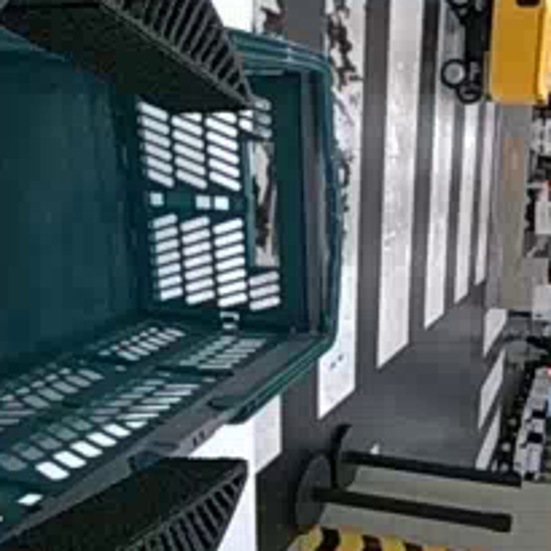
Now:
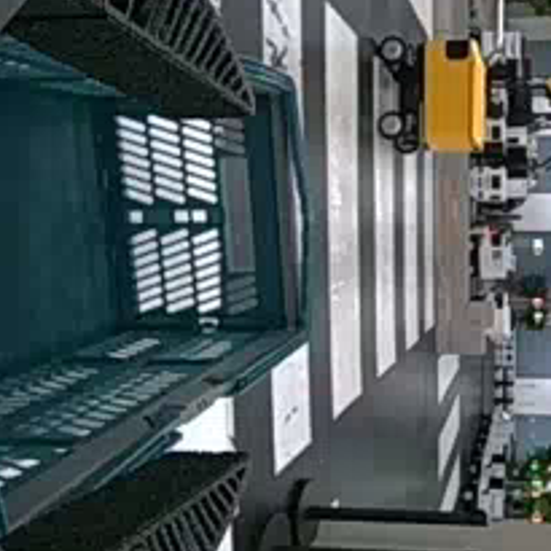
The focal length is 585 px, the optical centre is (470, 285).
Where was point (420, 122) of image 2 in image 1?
[484, 71]
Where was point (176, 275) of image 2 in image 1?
[196, 265]
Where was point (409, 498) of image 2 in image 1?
[447, 448]
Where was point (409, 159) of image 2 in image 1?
[471, 109]
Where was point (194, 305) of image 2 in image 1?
[215, 298]
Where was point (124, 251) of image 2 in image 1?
[144, 235]
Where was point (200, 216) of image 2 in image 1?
[222, 203]
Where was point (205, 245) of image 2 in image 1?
[226, 236]
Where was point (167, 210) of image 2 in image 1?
[189, 195]
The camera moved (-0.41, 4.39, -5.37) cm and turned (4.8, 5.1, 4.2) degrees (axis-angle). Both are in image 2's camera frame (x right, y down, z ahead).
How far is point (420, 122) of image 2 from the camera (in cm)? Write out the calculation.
In image 1: (484, 71)
Lens distortion: small
Corrected for the turn = (484, 71) rotated by (-4.8, -5.1, -4.2) degrees = (419, 126)
Disparity in y = 126 - 122 = 4 px, too small to triangulate
Depth by eye: about 421.7 cm
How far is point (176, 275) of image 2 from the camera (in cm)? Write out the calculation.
In image 1: (196, 265)
Lens distortion: small
Corrected for the turn = (196, 265) rotated by (-4.8, -5.1, -4.2) degrees = (130, 337)
Disparity in y = 337 - 275 = 62 px
Pixels from centre = 337 - 285 = 52 px
Depth = (focal length * move down - pixels from centre * move ahead) / disparity = (585 * 4.39 - 52 * (-5.37)) / 62 = (2568.15 - (-279.24)) / 62 = 2847.39 / 62 = 45.9 cm
